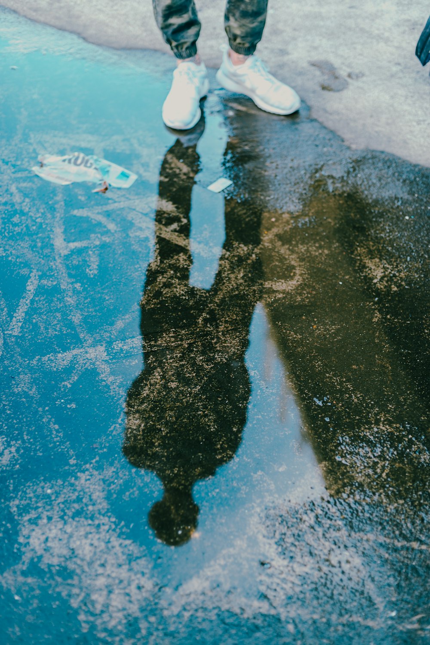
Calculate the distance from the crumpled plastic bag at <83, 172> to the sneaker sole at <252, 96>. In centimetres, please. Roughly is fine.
61 centimetres
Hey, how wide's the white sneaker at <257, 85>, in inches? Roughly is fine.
4 inches
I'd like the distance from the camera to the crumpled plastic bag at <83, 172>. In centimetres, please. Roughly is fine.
166 centimetres
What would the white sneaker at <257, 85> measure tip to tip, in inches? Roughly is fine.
11 inches
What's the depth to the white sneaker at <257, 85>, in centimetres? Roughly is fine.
187 centimetres
